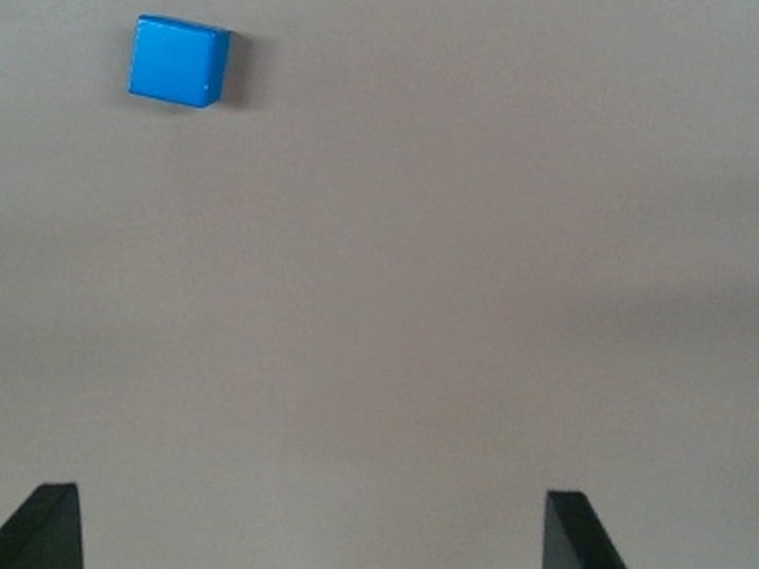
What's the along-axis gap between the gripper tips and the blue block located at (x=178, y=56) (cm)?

34.7 cm.

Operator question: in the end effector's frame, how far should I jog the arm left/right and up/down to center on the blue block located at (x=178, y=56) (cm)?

Left by 10.7 cm / up by 12.4 cm.

